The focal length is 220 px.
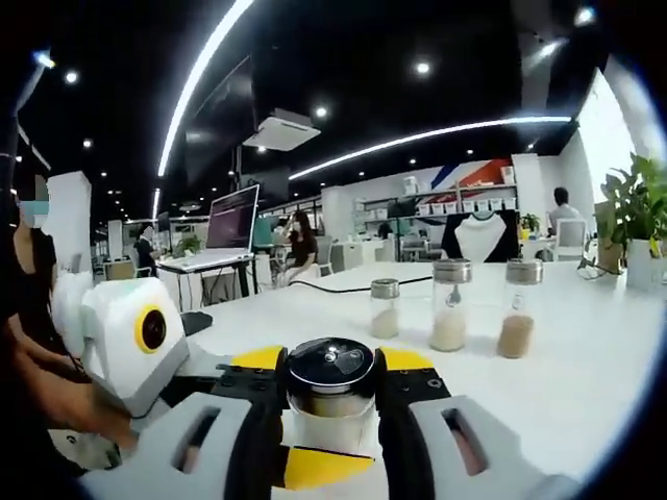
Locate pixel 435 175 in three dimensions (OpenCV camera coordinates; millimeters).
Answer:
(2564, -1849, 4816)

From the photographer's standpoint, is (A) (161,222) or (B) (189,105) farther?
(A) (161,222)

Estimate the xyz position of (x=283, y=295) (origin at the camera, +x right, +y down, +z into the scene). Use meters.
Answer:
(-0.139, 0.133, 0.638)

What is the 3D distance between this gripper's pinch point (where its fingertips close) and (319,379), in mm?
44

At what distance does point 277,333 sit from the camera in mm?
367

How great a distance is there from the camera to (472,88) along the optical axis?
6.696 feet

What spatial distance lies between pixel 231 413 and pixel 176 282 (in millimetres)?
2211

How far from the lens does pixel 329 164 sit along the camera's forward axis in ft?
15.358

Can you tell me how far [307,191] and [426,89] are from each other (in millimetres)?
4208

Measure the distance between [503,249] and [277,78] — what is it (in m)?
2.888

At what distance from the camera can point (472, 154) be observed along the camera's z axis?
4.089 meters

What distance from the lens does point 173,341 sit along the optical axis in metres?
0.104

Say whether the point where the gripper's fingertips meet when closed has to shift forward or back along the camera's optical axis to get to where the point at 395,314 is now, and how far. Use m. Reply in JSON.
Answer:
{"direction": "forward", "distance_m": 0.195}

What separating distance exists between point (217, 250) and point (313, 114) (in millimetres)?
3155

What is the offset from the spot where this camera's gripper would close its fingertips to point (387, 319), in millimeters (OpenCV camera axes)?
(74, 50, 192)

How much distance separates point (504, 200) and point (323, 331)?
4.923 m

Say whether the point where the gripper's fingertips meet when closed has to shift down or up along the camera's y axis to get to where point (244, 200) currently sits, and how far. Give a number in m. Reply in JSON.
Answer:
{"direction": "up", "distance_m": 0.237}

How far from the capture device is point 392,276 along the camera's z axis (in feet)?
2.679

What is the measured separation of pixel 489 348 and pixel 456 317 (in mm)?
78

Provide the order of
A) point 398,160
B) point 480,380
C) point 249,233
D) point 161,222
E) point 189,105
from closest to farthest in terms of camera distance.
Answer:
point 480,380, point 249,233, point 189,105, point 161,222, point 398,160

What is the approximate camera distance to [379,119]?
10.833 ft

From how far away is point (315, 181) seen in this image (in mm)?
5857

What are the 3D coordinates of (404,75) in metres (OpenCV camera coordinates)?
(0.959, -2.276, 2.090)

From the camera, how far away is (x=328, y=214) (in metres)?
5.915

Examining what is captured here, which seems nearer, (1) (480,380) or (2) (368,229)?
(1) (480,380)

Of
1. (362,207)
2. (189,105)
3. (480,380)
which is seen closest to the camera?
(480,380)

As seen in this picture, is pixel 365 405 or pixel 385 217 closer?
pixel 365 405
